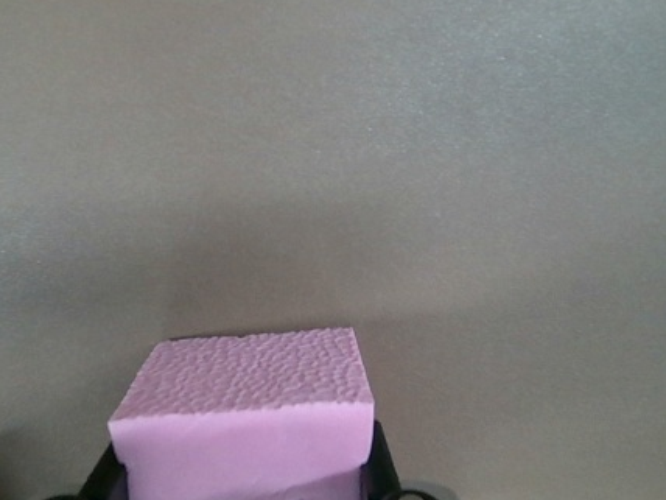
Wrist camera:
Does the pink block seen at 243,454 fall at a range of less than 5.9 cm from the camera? no
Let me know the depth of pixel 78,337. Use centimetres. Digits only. 18.4
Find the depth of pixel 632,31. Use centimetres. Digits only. 18.3
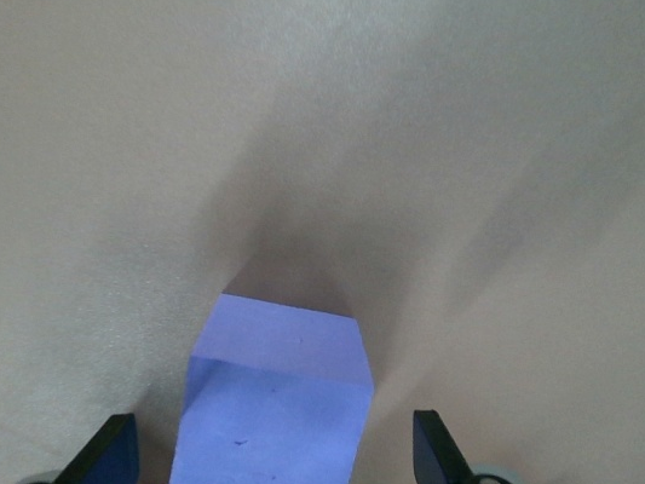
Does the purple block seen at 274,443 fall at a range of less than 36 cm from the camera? yes
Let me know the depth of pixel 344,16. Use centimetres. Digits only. 17.6
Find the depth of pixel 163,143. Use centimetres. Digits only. 18.4
